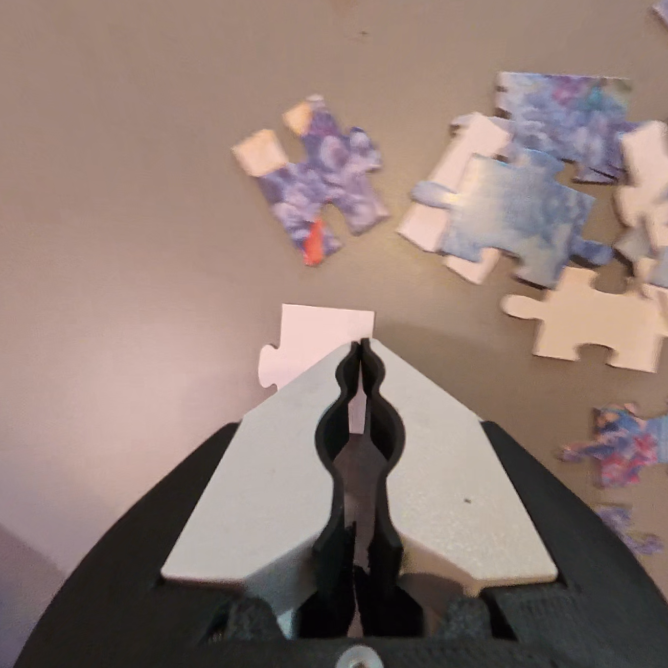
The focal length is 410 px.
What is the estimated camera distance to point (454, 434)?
0.09m

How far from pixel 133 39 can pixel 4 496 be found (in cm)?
17.0

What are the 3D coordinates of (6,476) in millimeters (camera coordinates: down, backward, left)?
(56, -160, 124)

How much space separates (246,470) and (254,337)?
0.08 m

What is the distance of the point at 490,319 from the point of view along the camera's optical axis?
154 millimetres

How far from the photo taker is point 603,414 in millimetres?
152

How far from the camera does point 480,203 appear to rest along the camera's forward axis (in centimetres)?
15.0

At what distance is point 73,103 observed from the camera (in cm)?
15.7

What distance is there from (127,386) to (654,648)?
0.541 ft

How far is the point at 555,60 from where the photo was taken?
15.2 cm

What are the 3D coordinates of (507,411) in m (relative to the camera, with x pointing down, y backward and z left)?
(0.031, -0.154, -0.069)

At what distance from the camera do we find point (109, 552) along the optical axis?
66mm

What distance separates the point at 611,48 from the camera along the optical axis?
151mm

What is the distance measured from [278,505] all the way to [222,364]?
93 millimetres

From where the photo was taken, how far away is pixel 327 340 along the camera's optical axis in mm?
156

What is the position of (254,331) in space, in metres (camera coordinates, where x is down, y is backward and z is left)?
(0.001, -0.157, 0.029)
